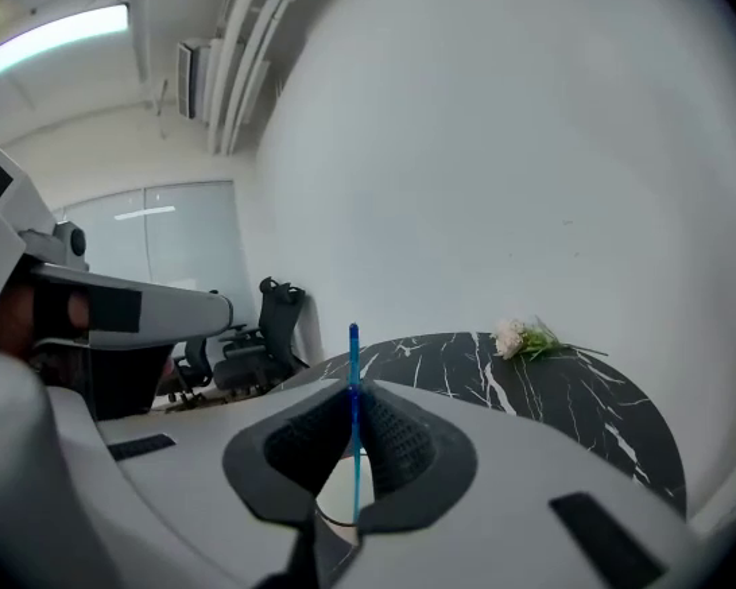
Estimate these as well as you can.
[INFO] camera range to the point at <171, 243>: 5.8 ft
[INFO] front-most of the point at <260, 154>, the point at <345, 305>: The point at <345, 305>
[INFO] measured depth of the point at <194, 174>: 6.0 ft
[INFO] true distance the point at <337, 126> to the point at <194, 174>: 7.7 ft
